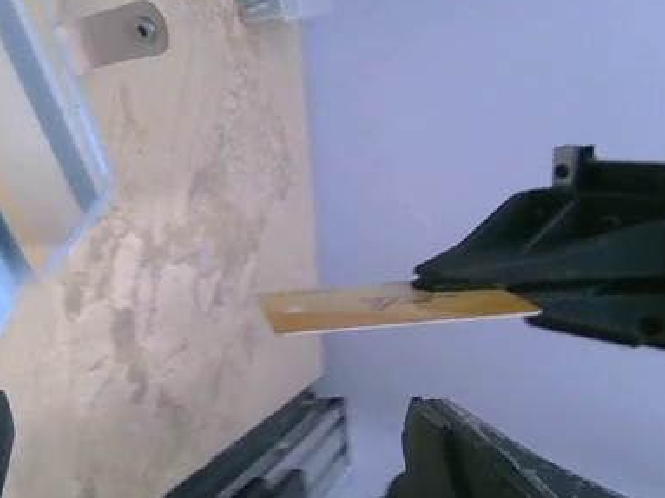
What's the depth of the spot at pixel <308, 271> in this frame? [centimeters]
Its depth is about 70.0 centimeters.

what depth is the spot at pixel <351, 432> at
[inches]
The depth is 30.8 inches.

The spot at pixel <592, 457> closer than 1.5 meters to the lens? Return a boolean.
True

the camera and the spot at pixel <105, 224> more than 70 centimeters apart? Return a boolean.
False

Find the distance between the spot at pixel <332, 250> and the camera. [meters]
0.778 meters, roughly.

